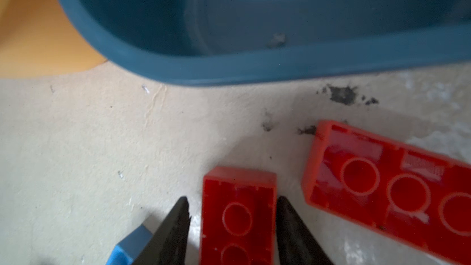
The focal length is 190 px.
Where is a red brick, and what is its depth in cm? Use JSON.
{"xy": [237, 242], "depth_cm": 8.7}
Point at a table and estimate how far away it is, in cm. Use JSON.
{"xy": [81, 142], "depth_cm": 13.2}
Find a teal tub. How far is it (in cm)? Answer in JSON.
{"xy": [228, 71], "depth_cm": 3.9}
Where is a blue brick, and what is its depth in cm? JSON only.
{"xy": [128, 254], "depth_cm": 9.9}
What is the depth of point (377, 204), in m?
0.08
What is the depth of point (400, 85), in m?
0.09
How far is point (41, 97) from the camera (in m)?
0.14
